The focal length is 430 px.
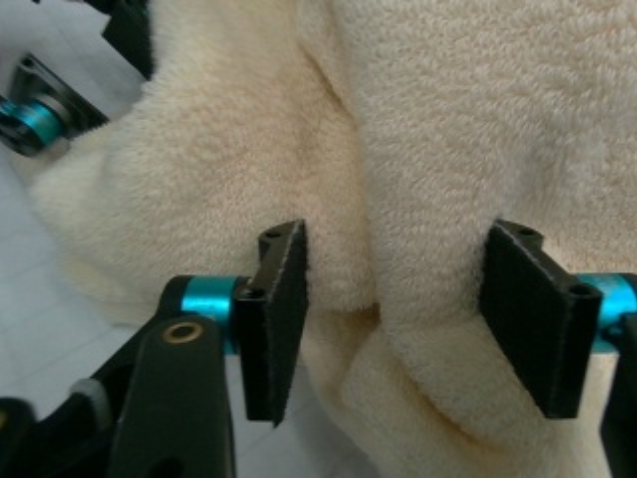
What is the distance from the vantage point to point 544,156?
10.8 centimetres

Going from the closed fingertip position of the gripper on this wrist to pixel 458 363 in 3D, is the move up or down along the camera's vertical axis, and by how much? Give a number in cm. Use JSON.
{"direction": "down", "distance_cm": 2.3}

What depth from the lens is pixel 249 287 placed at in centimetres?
7.7

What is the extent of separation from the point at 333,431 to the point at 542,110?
107mm

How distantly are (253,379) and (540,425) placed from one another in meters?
0.064

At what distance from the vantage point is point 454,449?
0.388ft

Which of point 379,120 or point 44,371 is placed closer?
point 379,120

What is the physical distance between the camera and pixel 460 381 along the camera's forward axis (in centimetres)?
10.5

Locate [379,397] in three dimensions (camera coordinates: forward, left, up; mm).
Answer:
(125, -18, -46)

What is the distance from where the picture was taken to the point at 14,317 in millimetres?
148

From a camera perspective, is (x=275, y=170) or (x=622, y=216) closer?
(x=622, y=216)

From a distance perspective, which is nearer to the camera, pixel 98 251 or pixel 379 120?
pixel 379 120

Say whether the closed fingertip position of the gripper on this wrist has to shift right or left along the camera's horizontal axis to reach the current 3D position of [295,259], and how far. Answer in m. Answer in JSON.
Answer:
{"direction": "left", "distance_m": 0.022}

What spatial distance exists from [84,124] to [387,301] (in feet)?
0.421

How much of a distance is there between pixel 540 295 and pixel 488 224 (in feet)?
0.083

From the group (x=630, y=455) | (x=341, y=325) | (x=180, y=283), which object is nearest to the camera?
(x=630, y=455)

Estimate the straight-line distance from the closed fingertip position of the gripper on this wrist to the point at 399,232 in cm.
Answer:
1.3

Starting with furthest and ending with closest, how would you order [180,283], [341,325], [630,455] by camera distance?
[341,325]
[180,283]
[630,455]

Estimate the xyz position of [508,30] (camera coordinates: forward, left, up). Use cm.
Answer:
(10.6, -4.8, 5.3)

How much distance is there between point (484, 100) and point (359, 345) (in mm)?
77

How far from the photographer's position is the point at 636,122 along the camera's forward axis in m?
0.107

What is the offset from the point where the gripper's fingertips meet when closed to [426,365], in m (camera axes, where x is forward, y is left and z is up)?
(-0.009, -0.009, -0.024)

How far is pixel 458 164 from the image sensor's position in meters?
0.113

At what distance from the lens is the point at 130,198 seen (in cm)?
12.7

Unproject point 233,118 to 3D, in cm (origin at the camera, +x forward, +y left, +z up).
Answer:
(12.7, 2.4, 3.5)

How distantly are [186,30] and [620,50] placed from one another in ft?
0.387

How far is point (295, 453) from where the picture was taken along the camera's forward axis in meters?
0.124
